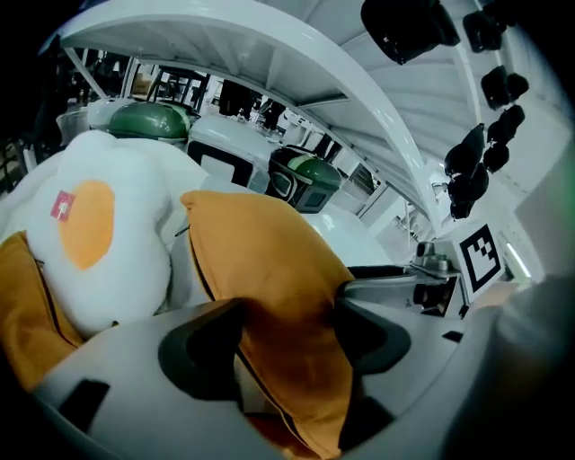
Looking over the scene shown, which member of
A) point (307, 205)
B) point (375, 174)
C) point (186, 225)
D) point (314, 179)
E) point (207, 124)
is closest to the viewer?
point (186, 225)

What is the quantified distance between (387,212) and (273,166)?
1058mm

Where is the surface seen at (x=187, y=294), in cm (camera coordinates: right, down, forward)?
(-13.7, 8.3, 14.6)

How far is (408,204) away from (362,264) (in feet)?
2.249

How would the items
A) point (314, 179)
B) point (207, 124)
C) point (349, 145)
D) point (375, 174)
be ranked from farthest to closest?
point (375, 174) → point (349, 145) → point (314, 179) → point (207, 124)

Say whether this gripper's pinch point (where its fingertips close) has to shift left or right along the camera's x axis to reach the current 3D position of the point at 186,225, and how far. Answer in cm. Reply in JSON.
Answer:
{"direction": "left", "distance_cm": 17.5}

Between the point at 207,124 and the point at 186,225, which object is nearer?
the point at 186,225

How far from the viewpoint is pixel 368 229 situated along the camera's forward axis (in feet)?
3.855

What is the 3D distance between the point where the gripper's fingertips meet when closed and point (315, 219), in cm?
61.2

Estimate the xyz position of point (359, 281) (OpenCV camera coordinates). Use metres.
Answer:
(0.067, 0.048, 0.118)

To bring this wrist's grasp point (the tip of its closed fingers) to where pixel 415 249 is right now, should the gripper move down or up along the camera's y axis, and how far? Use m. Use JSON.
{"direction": "down", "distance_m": 0.065}

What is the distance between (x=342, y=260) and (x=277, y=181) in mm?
456

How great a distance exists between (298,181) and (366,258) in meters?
0.556

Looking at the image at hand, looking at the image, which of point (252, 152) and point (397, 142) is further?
point (252, 152)

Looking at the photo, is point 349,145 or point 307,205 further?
point 349,145

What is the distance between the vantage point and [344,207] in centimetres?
113.9

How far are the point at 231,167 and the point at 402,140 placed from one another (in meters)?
0.465

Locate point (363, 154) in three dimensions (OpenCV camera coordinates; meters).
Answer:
(0.450, -0.474, 0.706)

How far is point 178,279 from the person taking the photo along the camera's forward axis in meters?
0.147

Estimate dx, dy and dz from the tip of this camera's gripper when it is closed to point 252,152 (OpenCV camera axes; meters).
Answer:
(-0.120, -0.295, 0.258)

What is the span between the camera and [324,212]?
833mm

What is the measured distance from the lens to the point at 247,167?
0.389 m

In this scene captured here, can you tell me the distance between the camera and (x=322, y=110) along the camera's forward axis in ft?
1.442

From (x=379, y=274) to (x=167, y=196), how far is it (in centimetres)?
33.6

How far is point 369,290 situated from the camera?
0.109 meters

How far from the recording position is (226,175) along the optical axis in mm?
402

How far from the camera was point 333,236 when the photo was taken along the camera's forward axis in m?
0.671
